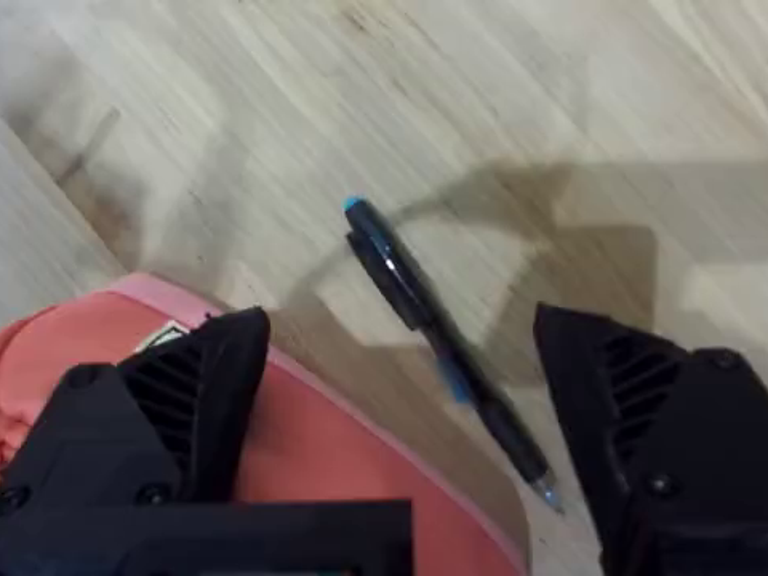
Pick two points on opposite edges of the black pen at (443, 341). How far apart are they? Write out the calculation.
Real size ~ 14.9 cm
Opposite edges: (346, 201), (560, 510)
Size in the image = sqrt((560 - 346)**2 + (510 - 201)**2) = 376 px
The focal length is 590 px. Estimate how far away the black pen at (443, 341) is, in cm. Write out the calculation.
Distance = focal length * real size / size in the image = 590 * 14.9 / 376 = 23.4 cm
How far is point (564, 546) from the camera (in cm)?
23.3
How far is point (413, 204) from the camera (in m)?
0.232
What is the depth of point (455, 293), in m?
0.232
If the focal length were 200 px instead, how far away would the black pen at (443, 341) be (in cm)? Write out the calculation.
Distance = focal length * real size / size in the image = 200 * 14.9 / 376 = 7.9 cm
